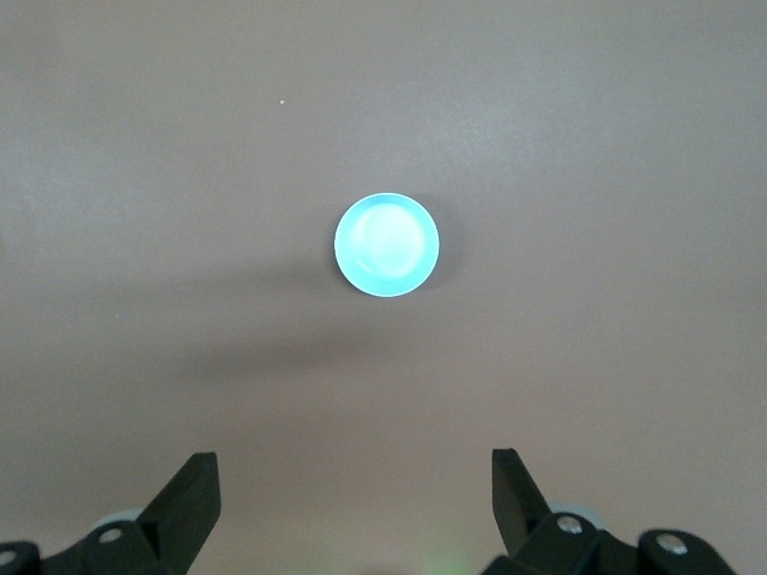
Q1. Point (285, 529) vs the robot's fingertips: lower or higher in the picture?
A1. lower

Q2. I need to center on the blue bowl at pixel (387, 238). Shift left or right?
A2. right

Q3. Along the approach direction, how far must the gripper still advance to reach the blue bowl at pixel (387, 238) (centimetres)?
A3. 42.1 centimetres

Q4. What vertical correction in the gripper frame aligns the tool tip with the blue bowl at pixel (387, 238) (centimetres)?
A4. 7.4 centimetres up

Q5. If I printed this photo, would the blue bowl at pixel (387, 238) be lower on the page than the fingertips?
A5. no

